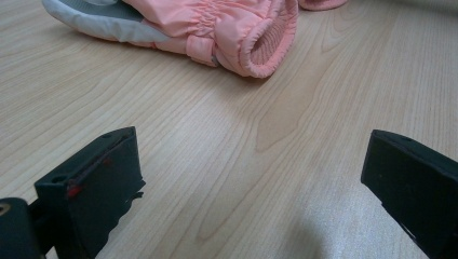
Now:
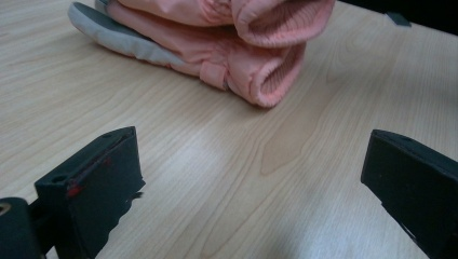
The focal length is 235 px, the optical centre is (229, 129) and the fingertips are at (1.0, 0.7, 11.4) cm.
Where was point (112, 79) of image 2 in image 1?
[96, 67]
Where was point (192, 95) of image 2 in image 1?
[181, 76]
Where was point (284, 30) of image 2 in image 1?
out of view
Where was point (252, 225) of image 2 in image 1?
[249, 203]
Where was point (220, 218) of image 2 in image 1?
[216, 199]
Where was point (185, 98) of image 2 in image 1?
[173, 80]
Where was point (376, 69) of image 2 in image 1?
[374, 35]
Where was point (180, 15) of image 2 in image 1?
out of view
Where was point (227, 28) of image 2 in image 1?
out of view
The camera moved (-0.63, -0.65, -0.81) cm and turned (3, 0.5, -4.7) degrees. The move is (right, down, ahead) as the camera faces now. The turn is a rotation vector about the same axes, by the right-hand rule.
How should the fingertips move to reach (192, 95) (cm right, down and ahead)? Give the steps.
Match in image 1: (181, 76)
Lens distortion: small
Corrected for the turn = (181, 76) rotated by (-3, -0.5, 4.7) degrees = (183, 85)
Parallax in y = 85 - 95 = -10 px
Pixels from centre = 85 - 129 = -44 px
Depth = (focal length * move down - pixels from centre * move ahead) / parallax = (235 * (-0.65) - (-44) * (-0.81)) / (-10) = (-152.75 - 35.64) / (-10) = -188.39 / (-10) = 18.8 cm
Right of the camera = (x - centre x) * depth / focal length = (192 - 229) * 18.8 / 235 = -3.0 cm
Down from the camera = (y - centre y) * depth / focal length = (95 - 129) * 18.8 / 235 = -2.7 cm
Offset = (right, down, depth) - fingertips = (-3.0, -2.7, 18.8) - (1.0, 0.7, 11.4) = (-4.0, -3.4, 7.4) cm
Between the fingers? no
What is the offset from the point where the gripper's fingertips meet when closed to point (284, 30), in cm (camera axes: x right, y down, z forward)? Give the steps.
Match in image 1: out of view, so can't triangulate
Depth by eye ~ 16.0 cm
Right of the camera = (x - centre x) * depth / focal length = (284 - 229) * 16.0 / 235 = 3.7 cm
Down from the camera = (y - centre y) * depth / focal length = (30 - 129) * 16.0 / 235 = -6.7 cm
Offset = (right, down, depth) - fingertips = (3.7, -6.7, 16.0) - (1.0, 0.7, 11.4) = (2.7, -7.4, 4.6) cm
Between the fingers? no
